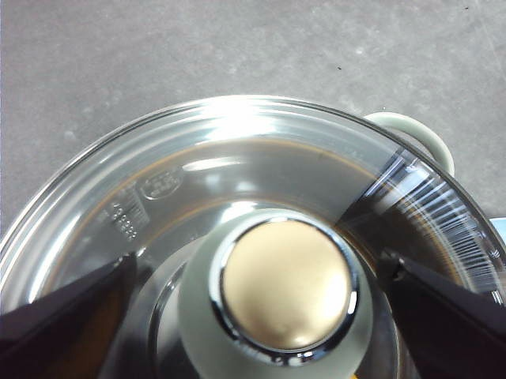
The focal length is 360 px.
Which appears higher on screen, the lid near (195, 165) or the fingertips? The lid near (195, 165)
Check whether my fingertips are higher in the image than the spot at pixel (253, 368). Yes
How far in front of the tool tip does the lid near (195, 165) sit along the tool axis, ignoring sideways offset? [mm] 90 millimetres
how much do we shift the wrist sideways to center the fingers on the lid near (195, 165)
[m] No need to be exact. Left 0.04 metres
